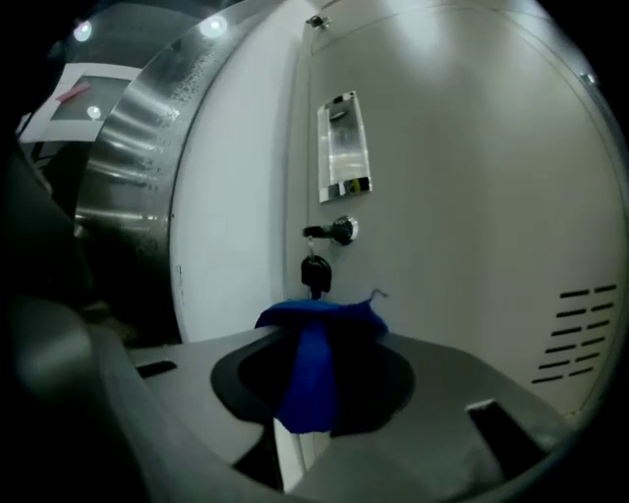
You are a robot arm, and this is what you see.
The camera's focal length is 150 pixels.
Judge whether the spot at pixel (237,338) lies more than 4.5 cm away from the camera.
Yes.
